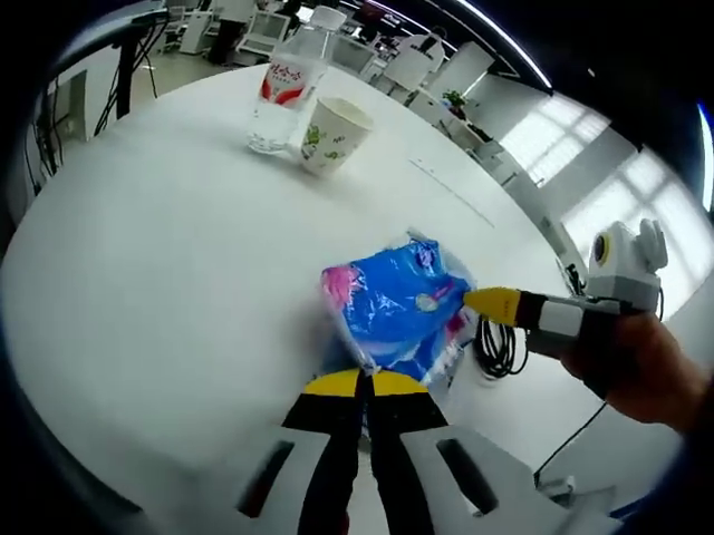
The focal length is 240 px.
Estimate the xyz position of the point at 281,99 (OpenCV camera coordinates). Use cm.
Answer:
(-8.1, -16.1, 17.7)

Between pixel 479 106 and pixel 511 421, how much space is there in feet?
21.49

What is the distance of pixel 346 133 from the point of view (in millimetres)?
208

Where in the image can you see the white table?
[145, 256]

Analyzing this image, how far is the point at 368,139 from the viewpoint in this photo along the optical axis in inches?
15.70

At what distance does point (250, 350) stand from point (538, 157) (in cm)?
421.4

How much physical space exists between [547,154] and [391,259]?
13.405ft

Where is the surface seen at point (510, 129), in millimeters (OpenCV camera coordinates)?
(2831, -2653, 3399)

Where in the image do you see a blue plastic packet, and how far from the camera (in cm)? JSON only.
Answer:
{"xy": [396, 307], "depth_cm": 13.9}

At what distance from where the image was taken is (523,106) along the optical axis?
313.9 cm

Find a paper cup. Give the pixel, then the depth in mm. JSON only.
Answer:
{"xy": [333, 134], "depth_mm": 209}

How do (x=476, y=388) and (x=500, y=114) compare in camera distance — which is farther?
(x=500, y=114)

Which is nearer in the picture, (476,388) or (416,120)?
(476,388)

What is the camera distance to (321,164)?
9.46 inches

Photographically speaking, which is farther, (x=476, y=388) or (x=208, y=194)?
(x=476, y=388)

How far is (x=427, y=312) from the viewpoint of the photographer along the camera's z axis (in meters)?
0.15

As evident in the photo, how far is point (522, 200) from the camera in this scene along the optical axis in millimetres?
1827

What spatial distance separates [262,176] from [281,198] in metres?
0.04

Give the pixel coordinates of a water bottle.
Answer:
[285, 89]

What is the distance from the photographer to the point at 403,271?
0.16 meters

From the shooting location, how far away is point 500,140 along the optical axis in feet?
11.77
